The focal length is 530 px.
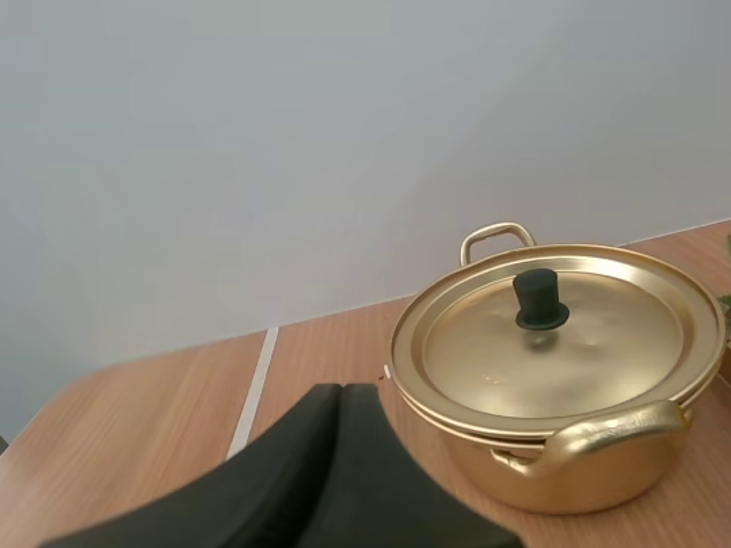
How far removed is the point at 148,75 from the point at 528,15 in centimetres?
29.0

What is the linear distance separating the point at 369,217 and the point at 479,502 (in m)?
0.261

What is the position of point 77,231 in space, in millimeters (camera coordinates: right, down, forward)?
(-249, -37, 473)

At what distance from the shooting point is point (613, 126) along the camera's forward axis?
421mm

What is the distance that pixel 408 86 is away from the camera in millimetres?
410

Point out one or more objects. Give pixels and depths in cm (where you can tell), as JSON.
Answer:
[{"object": "lid", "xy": [608, 343], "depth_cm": 24.4}, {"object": "pot", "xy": [567, 471]}]

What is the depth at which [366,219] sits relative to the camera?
464 mm

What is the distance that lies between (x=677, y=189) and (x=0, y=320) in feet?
2.083

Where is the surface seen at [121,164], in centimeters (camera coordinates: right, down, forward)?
(-20.0, -9.0, 44.4)

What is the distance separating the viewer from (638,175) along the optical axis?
0.441m

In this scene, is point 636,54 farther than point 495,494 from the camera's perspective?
Yes

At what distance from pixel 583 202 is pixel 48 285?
49.1 centimetres

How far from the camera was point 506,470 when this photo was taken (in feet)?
0.744

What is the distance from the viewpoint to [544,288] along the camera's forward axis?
10.19 inches

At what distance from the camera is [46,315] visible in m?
0.515

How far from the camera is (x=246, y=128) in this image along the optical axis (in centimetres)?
42.8

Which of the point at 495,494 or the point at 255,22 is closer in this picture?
the point at 495,494

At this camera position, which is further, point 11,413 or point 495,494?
point 11,413
